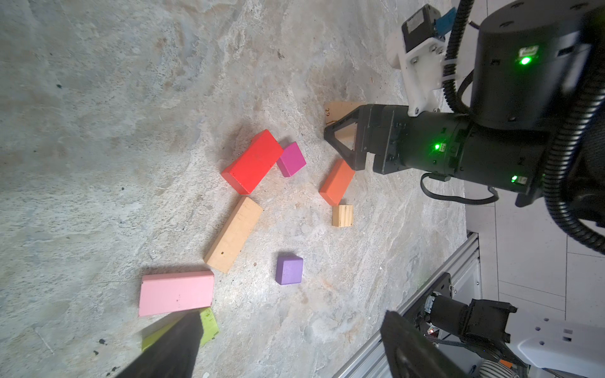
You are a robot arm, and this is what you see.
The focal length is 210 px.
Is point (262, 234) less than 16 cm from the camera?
No
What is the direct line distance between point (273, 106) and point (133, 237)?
19.1 cm
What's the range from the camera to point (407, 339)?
7.6 cm
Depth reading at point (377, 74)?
35.8 cm
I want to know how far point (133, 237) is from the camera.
18.6 cm
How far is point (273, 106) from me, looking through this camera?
25.5 cm
